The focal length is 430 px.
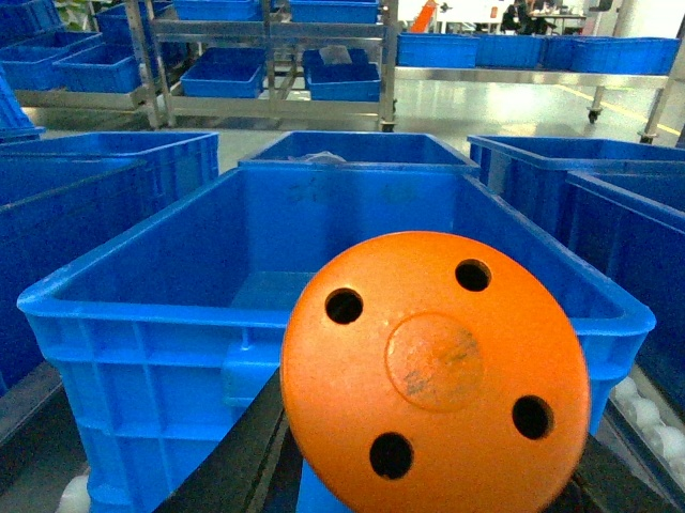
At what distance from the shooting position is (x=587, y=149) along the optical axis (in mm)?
1027

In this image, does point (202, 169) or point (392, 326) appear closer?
point (392, 326)

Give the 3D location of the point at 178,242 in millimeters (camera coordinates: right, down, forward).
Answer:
(-154, -21, 387)

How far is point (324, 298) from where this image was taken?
6.8 cm

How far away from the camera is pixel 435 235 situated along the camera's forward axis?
0.239 feet

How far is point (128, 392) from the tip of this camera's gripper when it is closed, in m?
0.186

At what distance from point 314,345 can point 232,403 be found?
168 millimetres

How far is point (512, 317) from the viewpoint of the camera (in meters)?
0.065

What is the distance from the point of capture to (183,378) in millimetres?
223

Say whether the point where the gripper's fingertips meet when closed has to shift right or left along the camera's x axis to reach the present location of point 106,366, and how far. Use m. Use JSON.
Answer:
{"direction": "left", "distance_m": 0.135}

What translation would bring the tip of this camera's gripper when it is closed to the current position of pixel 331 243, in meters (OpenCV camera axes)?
(-0.036, -0.056, 0.533)

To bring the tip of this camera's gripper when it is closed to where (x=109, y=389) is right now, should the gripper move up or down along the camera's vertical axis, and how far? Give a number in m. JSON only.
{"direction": "down", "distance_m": 0.043}

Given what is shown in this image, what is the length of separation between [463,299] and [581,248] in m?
0.605

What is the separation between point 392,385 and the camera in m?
0.063

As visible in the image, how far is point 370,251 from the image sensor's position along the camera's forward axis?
2.77 inches

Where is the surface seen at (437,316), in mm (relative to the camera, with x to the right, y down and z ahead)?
(13, 8, 65)

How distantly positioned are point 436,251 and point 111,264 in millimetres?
274

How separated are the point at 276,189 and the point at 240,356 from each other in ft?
1.402

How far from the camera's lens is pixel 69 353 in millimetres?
220

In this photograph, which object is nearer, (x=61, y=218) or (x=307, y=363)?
(x=307, y=363)

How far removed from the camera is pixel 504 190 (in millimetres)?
808

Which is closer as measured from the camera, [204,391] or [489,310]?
[489,310]

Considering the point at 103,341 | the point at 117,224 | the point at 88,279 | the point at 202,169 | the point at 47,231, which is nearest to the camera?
the point at 103,341

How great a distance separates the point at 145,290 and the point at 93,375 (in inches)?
4.28

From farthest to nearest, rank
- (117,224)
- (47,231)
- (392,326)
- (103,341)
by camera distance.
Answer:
(117,224) > (47,231) > (103,341) > (392,326)

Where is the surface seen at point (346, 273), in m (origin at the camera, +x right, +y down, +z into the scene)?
(-0.001, 0.001, 0.068)

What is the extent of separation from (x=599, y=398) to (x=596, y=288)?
0.062 m
